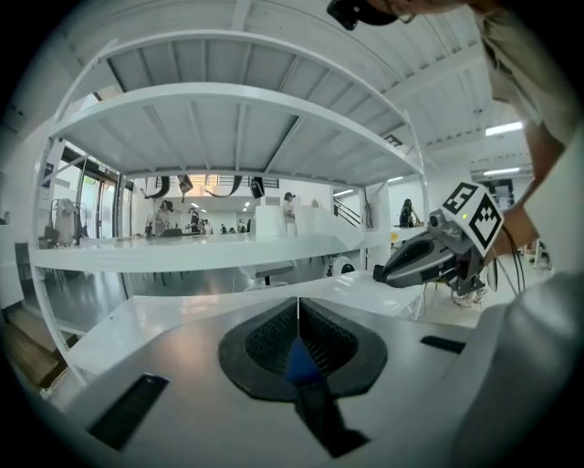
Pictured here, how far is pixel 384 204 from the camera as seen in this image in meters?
1.226

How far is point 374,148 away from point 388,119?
2.034 ft

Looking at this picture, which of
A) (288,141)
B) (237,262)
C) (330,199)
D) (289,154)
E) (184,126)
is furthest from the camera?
(330,199)

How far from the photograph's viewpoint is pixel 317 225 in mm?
452

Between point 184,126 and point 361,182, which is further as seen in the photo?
point 361,182

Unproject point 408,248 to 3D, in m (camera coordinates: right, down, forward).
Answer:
(0.190, 0.027, 0.195)

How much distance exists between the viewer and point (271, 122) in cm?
42.5

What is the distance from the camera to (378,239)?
466mm

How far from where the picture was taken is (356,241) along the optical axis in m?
0.386

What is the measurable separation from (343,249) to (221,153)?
715 mm

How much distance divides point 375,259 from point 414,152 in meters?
2.976

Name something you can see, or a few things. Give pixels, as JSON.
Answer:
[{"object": "blue strap", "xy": [299, 361]}]

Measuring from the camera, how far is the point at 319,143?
1.869 ft

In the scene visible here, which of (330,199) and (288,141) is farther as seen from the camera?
(330,199)

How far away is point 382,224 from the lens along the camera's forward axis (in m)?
1.219

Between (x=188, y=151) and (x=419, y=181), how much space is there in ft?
18.030

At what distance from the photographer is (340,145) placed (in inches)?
22.47

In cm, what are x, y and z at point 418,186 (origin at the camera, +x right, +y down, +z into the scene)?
(395.3, -147.3, 346.9)
